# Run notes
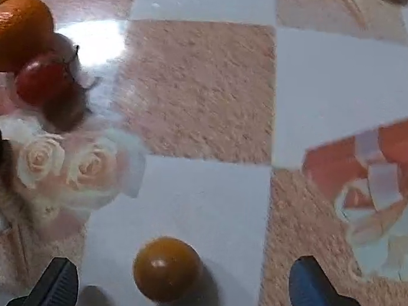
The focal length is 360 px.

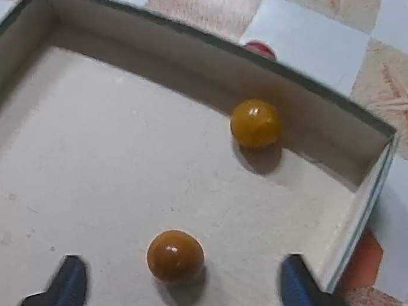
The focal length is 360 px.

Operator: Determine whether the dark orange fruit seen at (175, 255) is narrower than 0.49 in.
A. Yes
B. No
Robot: B
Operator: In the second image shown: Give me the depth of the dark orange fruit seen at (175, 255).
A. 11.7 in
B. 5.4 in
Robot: B
